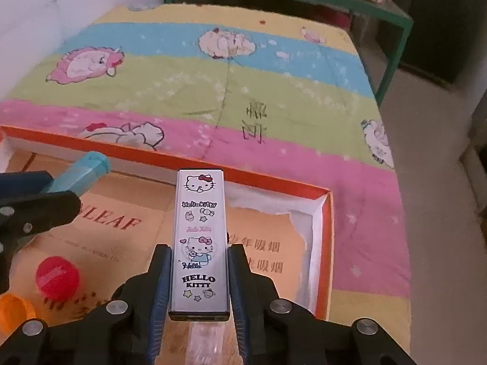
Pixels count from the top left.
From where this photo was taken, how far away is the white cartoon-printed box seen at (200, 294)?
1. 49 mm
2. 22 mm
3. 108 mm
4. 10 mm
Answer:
3.
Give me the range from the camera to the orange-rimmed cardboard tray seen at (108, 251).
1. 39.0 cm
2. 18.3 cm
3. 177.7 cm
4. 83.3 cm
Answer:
2.
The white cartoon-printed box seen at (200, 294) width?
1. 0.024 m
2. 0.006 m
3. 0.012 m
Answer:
1.
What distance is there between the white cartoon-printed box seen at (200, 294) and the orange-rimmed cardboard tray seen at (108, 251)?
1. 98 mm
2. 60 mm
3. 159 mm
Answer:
1.
